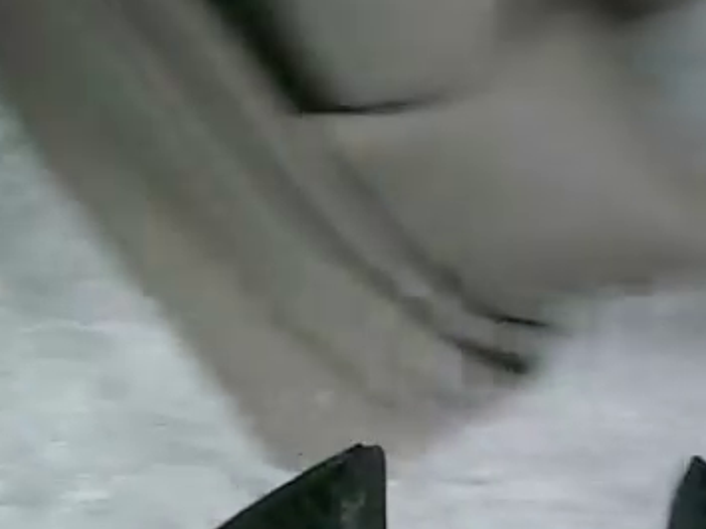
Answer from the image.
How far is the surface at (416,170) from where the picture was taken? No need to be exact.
Approximately 162 millimeters.
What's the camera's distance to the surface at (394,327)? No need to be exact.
Approximately 178 millimeters.
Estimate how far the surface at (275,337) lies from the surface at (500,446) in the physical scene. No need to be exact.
Approximately 53 millimeters.
